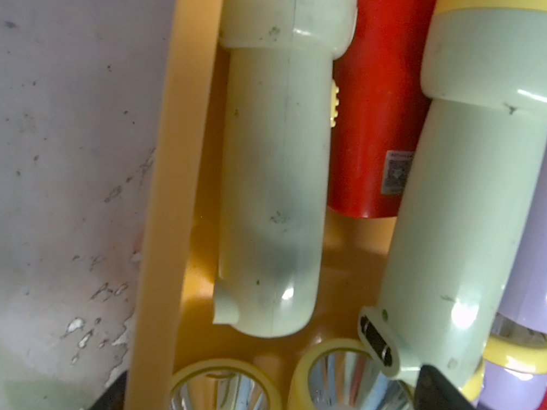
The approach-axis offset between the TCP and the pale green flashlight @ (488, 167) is three centimetres.
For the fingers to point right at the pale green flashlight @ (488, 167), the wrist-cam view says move up.
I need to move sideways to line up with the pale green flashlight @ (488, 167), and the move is six centimetres right.
